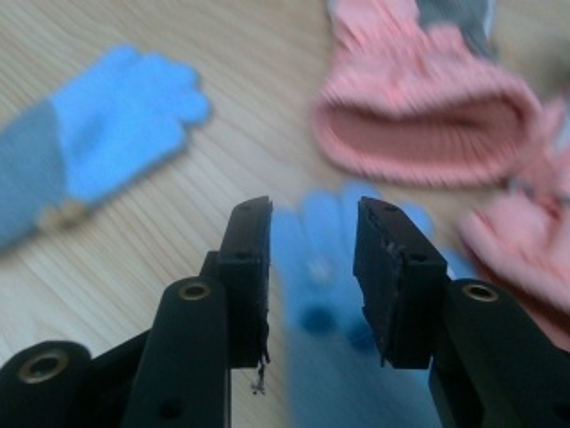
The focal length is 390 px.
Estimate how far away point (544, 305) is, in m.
0.13
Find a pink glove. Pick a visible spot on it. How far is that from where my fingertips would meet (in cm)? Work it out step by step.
Where the fingertips would meet: pixel (306, 236), depth ≈ 11.2 cm
Pink glove: pixel (426, 115), depth ≈ 16.2 cm
Ahead = object depth - fingertip depth = 16.2 - 11.2 = 5.0 cm
Right of the fingertips ≈ 5.5 cm
Down from the fingertips ≈ -4.8 cm
Distance = √(ahead² + right² + down²) = √(5.0² + 5.5² + (-4.8)²) = 8.8 cm
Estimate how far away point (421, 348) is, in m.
0.08
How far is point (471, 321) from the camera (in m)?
0.06
